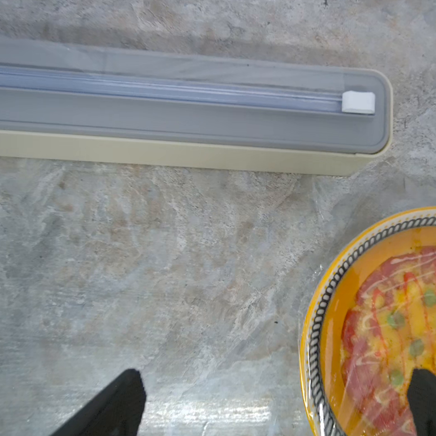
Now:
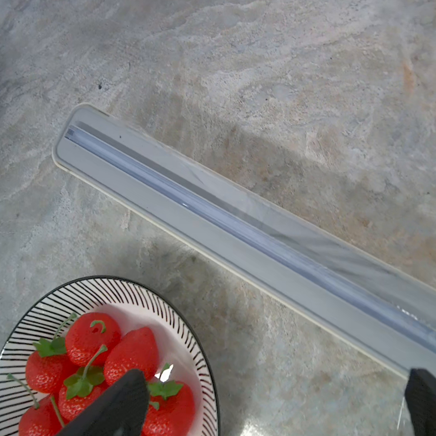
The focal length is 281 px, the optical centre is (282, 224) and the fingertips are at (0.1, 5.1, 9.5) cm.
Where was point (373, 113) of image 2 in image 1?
out of view
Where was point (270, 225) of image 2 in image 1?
[109, 69]
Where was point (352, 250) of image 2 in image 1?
[201, 59]
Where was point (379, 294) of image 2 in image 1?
[245, 84]
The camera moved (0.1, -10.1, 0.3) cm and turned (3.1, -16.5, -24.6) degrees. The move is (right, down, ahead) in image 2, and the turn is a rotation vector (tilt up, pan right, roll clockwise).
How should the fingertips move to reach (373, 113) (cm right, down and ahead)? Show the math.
Match in image 1: out of view, so can't triangulate
Estimated depth ≈ 24.8 cm
Right of the camera ≈ 8.1 cm
Down from the camera ≈ -9.2 cm
Offset = (right, down, depth) − fingertips = (8.1, -9.2, 24.8) − (0.1, 5.1, 9.5) = (8.0, -14.3, 15.3) cm
Is that point where the fingertips would close? no
